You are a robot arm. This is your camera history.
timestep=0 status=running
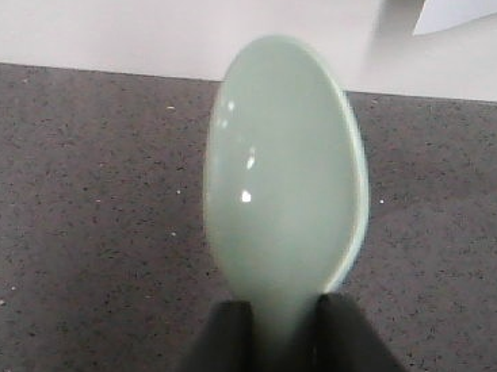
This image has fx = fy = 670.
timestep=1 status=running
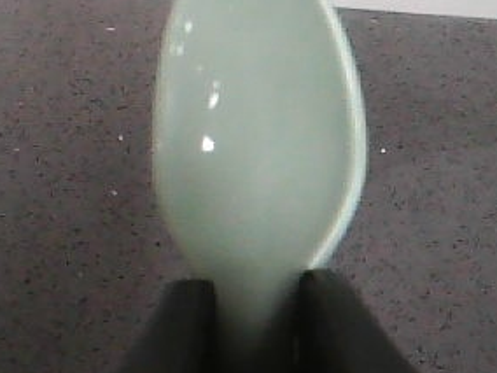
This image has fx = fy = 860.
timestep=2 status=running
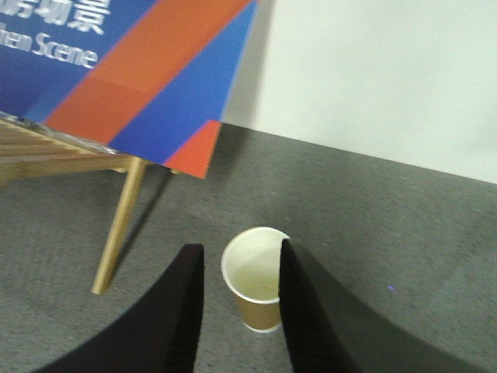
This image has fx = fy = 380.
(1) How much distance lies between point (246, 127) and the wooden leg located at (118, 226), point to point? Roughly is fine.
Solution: 34 cm.
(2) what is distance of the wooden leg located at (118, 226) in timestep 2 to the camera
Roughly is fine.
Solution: 51 cm.
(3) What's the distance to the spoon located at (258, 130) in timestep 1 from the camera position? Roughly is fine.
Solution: 13 cm.
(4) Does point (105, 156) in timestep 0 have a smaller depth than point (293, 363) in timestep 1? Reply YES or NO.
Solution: NO.
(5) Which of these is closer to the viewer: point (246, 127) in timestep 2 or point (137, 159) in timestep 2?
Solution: Point (137, 159) in timestep 2.
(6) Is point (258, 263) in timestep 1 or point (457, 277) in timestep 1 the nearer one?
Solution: Point (258, 263) in timestep 1.
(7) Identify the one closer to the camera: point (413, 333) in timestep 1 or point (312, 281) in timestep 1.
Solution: Point (312, 281) in timestep 1.
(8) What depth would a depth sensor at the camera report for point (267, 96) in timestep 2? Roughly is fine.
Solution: 67 cm.
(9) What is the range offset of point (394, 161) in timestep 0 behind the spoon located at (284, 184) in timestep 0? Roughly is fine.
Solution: 39 cm.
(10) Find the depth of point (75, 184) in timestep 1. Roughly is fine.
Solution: 45 cm.
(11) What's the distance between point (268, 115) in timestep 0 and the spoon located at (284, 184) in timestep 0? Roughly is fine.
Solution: 2 cm.
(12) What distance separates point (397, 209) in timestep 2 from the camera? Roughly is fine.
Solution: 58 cm.
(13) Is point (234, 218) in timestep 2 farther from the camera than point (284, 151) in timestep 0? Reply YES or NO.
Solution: YES.
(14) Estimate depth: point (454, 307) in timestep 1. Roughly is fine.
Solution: 43 cm.
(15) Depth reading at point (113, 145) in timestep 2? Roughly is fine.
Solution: 47 cm.
